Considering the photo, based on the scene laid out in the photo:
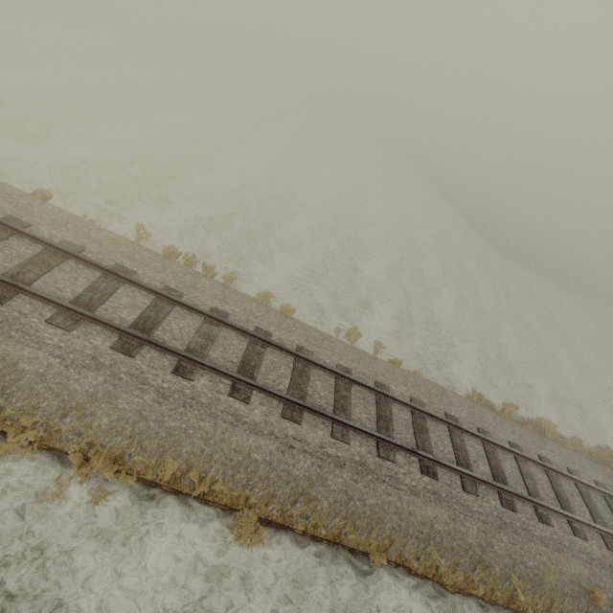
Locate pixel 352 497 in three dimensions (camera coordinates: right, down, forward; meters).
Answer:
(1.10, 4.52, 7.24)

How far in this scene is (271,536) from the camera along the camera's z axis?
6.58 metres

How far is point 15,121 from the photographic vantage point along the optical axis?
13039 mm

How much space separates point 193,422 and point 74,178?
1134cm

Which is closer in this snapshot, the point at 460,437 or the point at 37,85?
the point at 460,437

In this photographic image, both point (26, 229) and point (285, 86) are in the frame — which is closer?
point (26, 229)

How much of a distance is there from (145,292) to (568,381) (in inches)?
952

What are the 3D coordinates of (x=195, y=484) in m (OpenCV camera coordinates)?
(-2.20, 3.54, 6.10)

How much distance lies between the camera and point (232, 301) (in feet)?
32.3

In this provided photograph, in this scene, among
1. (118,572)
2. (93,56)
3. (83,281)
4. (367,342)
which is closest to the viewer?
(118,572)

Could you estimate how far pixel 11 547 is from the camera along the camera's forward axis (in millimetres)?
5016

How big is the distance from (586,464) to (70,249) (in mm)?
19947

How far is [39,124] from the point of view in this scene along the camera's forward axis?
536 inches

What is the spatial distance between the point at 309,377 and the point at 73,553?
5.87 m

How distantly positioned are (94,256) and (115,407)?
4503 millimetres

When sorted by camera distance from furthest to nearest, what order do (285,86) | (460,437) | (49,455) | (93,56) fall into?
(285,86), (93,56), (460,437), (49,455)

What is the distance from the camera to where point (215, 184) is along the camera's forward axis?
1670cm

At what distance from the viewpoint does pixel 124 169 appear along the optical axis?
45.9ft

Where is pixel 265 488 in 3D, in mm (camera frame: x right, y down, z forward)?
(-881, 3930, 6637)

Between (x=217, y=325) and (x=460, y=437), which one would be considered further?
(x=460, y=437)

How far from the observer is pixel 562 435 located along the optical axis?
46.1ft
